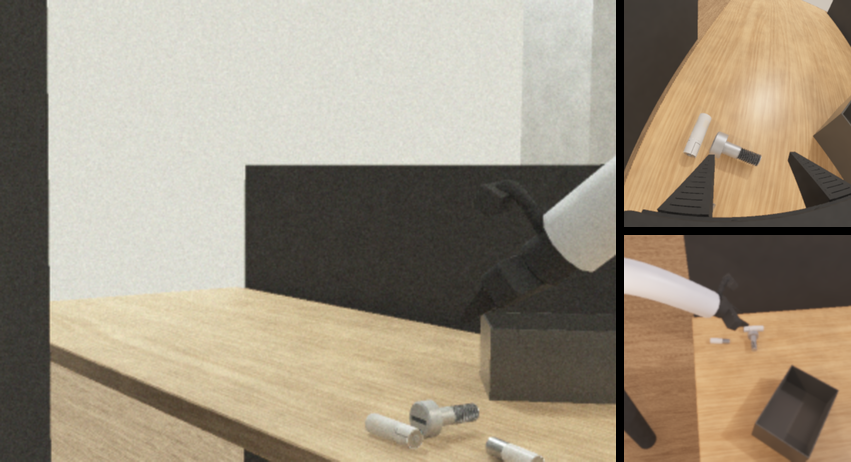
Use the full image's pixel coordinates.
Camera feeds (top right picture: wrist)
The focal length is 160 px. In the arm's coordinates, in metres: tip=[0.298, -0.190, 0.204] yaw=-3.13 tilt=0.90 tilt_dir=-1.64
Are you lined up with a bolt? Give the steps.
Bolt: pixel (732, 150)
Where the gripper would land if lowered straight down: (727, 180)
Gap right in the image ≈ 0.003 m
Gap up in the image ≈ 0.039 m
Image right, in the arm's axes = (cos(yaw), sin(yaw)) = (cos(-3.13), sin(-3.13)) = (-1.000, -0.012)
Image up, in the arm's axes = (-sin(yaw), cos(yaw)) = (0.012, -1.000)
Move = gap right * image right + gap up * image up = 0.003 * (-1.000, -0.012) + 0.039 * (0.012, -1.000) = (-0.003, -0.039) m
Target = tip + move = (0.298, -0.190) + (-0.003, -0.039) = (0.295, -0.229) m
Distance to move = sqrt((-0.003)^2 + (-0.039)^2) = 0.039 m
Lined up (within 0.02 m)? 0.039 >= 0.02, so no
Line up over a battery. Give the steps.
Battery: pixel (697, 135)
Where the gripper would land if lowered straight down: (727, 180)
Gap right in the image ≈ -0.048 m
Gap up in the image ≈ 0.062 m
Image right, in the arm's axes = (cos(yaw), sin(yaw)) = (cos(-3.13), sin(-3.13)) = (-1.000, -0.012)
Image up, in the arm's axes = (-sin(yaw), cos(yaw)) = (0.012, -1.000)
Move = gap right * image right + gap up * image up = -0.048 * (-1.000, -0.012) + 0.062 * (0.012, -1.000) = (0.049, -0.061) m
Target = tip + move = (0.298, -0.190) + (0.049, -0.061) = (0.347, -0.251) m
Distance to move = sqrt(0.049^2 + (-0.061)^2) = 0.078 m
Already lined up (within 0.02 m)? 0.078 >= 0.02, so no
